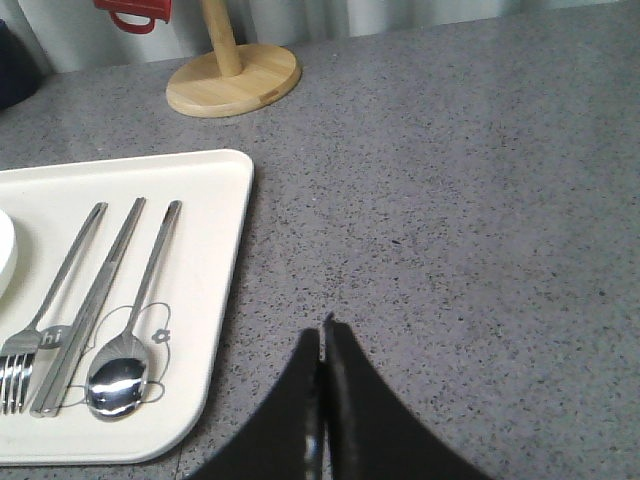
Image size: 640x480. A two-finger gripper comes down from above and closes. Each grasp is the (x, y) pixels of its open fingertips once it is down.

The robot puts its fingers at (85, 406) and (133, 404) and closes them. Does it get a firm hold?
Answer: No

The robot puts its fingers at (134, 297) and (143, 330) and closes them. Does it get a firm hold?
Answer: No

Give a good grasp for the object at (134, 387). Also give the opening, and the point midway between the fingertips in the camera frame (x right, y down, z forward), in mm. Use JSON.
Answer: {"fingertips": [[116, 324], [159, 322]], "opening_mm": 29, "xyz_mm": [-114, 61, 316]}

